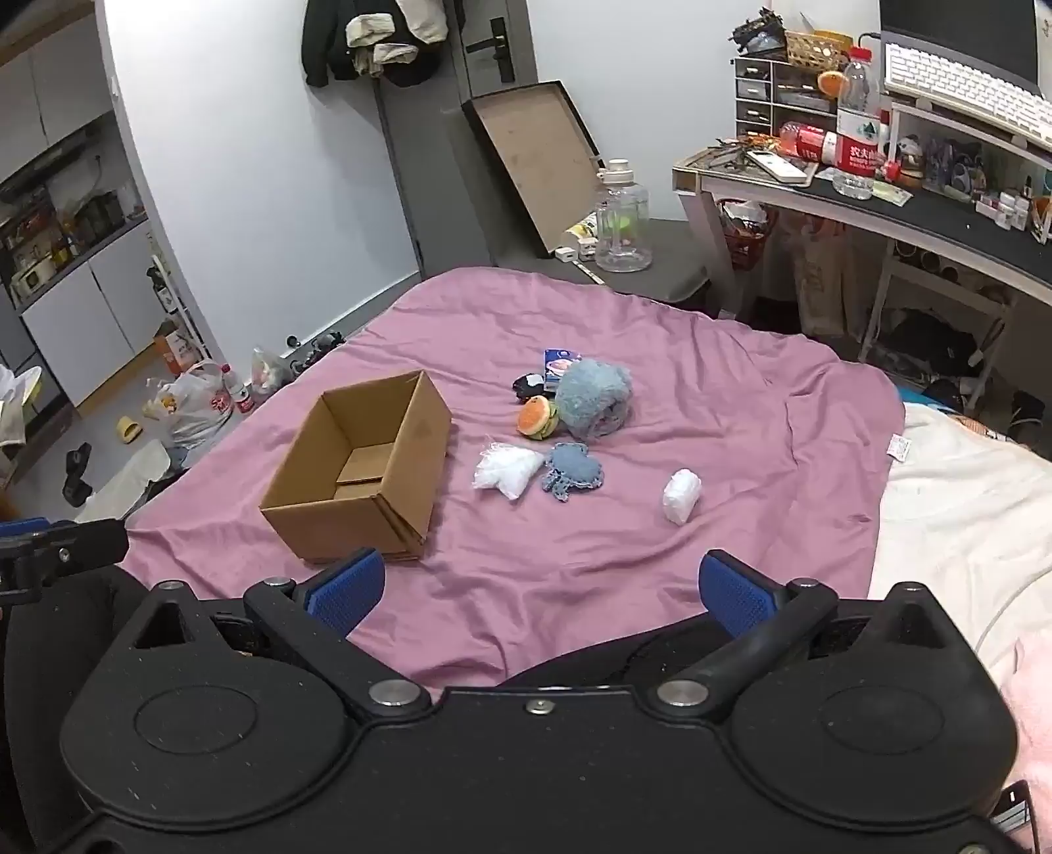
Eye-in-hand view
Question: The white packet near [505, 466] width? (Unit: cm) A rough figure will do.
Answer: 6 cm

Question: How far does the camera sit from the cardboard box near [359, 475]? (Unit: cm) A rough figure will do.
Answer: 57 cm

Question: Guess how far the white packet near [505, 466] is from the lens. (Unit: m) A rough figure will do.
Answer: 0.51 m

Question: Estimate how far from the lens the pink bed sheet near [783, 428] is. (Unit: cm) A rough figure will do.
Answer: 52 cm

